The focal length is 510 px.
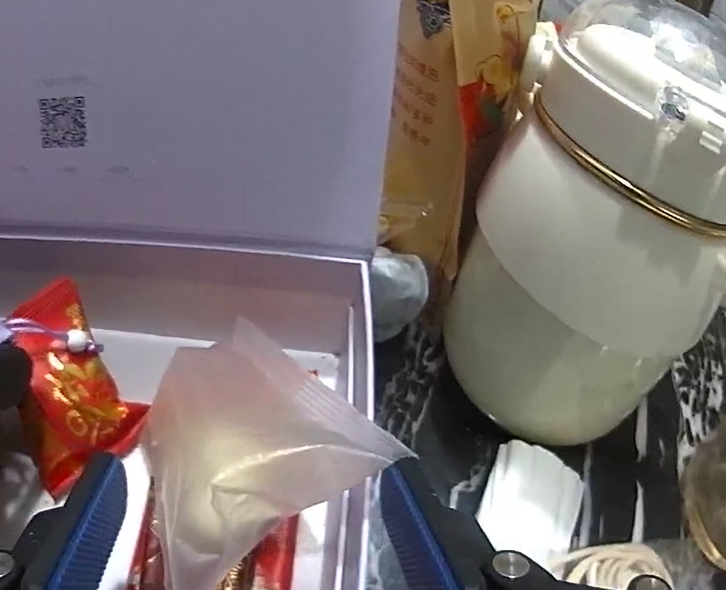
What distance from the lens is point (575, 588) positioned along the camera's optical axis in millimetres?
76

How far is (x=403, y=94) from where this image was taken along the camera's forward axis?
16.2 centimetres

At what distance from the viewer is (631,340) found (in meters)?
0.142

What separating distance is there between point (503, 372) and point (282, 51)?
132mm

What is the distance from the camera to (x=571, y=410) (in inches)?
6.91

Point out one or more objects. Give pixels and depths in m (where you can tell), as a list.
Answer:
- beige bag (464, 31): 0.141 m
- clear zip bag (256, 448)
- cream bottle (614, 224): 0.128 m

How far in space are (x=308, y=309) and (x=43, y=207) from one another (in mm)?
109

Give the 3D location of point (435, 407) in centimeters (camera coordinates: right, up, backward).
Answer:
(3.1, -4.6, -20.9)

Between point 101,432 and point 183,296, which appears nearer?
point 101,432

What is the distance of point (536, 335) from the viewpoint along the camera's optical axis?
0.532 feet

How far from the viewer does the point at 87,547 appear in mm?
76

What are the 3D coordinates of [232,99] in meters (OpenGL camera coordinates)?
(-0.039, 0.063, -0.152)

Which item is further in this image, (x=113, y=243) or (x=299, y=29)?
(x=113, y=243)

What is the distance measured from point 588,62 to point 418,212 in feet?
0.271

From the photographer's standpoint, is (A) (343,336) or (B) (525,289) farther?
(A) (343,336)

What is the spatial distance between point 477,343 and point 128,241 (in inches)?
5.28

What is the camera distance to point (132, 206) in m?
0.166

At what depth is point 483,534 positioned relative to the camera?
0.287 feet
